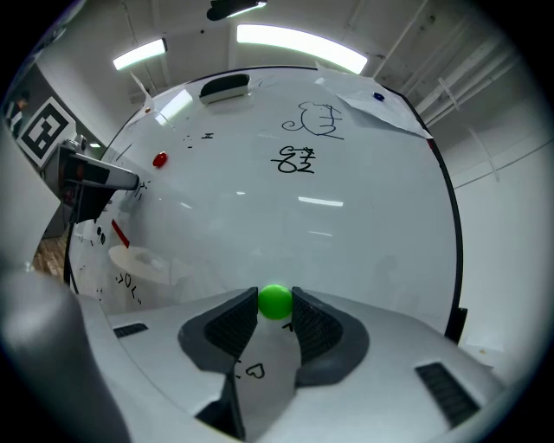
Query: What is the depth value of the green round magnet at <275, 300> in inches?
Result: ~4.1 inches
Query: Estimate depth: the spot at pixel <251, 179>. (Unit: inches)
Result: ~5.5 inches
Query: Give me the range from the camera to the spot at pixel <259, 342>. (Unit: inches)
Result: ~3.6 inches
Query: The spot at pixel <349, 166> — depth in inches?
Result: ~5.4 inches
